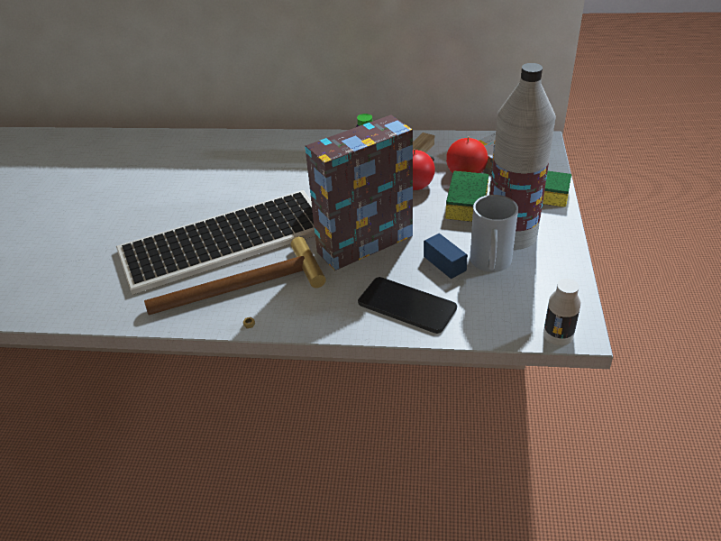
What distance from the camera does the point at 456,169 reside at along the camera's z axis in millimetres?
1340

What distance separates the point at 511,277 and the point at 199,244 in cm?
53.7

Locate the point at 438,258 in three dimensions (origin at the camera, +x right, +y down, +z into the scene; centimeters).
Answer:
(12.9, -2.0, 116.1)

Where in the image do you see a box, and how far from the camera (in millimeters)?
(361, 190), 1116 millimeters

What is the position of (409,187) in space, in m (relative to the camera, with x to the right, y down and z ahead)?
(0.082, -0.138, 1.172)

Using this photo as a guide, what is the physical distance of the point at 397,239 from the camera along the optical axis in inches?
48.32

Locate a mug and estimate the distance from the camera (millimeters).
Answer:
(492, 233), 1095 millimeters

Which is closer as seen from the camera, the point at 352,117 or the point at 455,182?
the point at 455,182

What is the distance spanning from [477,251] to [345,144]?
0.912 feet

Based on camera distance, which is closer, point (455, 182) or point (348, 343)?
point (348, 343)

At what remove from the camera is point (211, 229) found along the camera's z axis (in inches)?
49.61

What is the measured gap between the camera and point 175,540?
1691mm

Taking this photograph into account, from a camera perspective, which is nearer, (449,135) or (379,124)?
(379,124)

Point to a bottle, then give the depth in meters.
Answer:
(562, 313), 0.993 meters

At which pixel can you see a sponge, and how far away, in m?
(465, 194), 1.266 m

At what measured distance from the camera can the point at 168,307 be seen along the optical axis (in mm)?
1120

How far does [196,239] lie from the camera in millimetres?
1240

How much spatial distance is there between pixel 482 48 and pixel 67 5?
0.857m

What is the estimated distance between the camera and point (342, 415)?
1948 mm

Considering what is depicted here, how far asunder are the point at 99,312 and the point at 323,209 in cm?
39.8

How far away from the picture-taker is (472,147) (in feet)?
4.350
